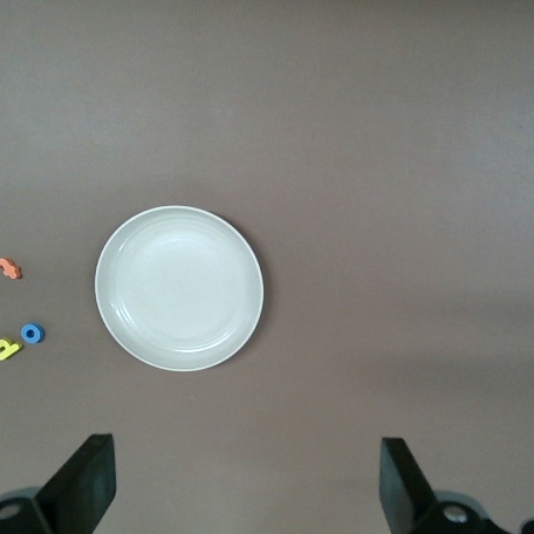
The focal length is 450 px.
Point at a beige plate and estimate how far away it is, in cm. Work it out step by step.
Position in the image: (180, 289)
Endpoints: (95, 289), (264, 289)
Size in pixels = 264 - 95 = 169 px
Actual size ≈ 20.0 cm
Distance = focal length * actual size / size in pixels = 450 * 20.0 / 169 = 53.3 cm
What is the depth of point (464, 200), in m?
0.52
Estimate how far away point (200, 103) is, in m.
0.51
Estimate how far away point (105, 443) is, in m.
0.14
